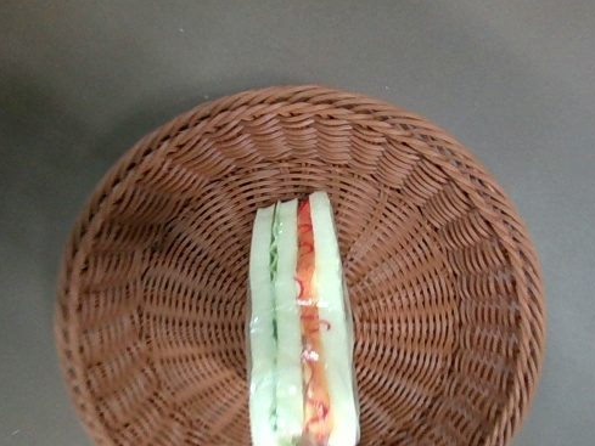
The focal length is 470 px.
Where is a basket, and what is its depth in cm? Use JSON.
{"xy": [151, 198], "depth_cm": 28.6}
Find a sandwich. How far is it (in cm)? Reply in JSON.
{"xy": [302, 333], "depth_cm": 23.2}
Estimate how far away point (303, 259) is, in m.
0.255
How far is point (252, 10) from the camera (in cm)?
29.3
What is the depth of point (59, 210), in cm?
32.2
